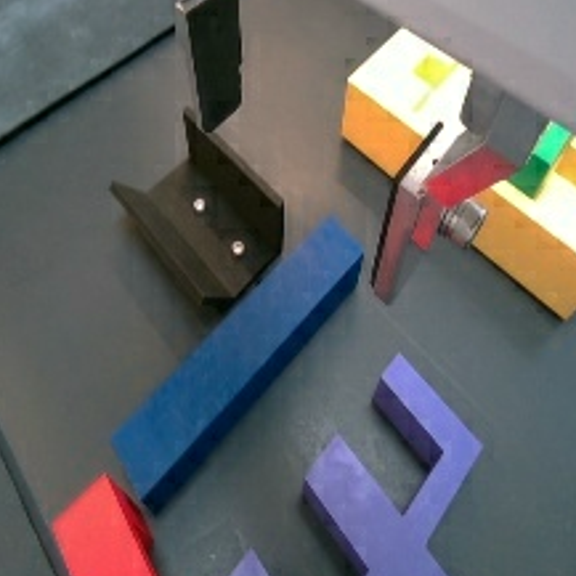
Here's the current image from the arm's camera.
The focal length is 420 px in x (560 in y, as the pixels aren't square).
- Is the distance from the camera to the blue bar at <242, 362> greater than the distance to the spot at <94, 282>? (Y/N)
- N
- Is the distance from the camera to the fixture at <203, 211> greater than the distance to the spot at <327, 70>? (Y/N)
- N
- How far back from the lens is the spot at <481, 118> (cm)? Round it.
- approx. 9cm
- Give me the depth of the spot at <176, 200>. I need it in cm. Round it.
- approx. 37cm
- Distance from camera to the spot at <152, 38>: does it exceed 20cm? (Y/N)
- Y
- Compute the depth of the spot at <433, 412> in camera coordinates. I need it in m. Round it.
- approx. 0.27m
